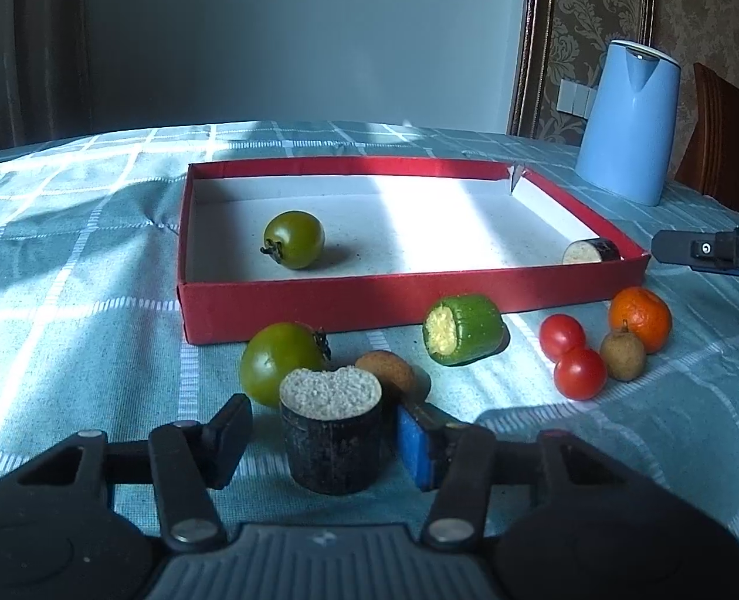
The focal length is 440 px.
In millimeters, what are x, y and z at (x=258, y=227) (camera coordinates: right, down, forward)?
(-78, -52, 300)

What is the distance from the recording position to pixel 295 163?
13.59 inches

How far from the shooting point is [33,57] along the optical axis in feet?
2.427

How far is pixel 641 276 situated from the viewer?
279 millimetres

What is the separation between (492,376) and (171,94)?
1199 mm

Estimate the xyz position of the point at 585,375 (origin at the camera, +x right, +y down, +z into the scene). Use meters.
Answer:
(0.102, 0.035, 0.186)

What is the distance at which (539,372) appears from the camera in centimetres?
20.9

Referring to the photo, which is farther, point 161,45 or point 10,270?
point 161,45

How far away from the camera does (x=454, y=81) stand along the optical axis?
1061 mm

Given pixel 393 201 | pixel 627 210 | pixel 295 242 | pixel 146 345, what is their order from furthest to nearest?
pixel 627 210, pixel 393 201, pixel 295 242, pixel 146 345

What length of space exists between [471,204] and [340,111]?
0.850 m

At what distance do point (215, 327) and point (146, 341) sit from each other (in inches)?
1.46

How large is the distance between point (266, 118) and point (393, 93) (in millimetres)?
352

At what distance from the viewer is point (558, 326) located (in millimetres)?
214

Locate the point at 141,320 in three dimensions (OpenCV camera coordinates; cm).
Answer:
(-11.4, 1.0, 19.9)

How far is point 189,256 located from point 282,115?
98.3cm

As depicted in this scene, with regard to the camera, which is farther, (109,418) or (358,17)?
(358,17)

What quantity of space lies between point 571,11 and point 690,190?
1.769 feet

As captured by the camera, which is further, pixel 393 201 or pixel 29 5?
pixel 29 5

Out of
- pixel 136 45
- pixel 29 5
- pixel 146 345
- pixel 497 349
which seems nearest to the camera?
pixel 146 345

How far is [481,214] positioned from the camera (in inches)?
14.69

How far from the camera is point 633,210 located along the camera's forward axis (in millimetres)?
495

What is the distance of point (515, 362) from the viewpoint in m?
0.215
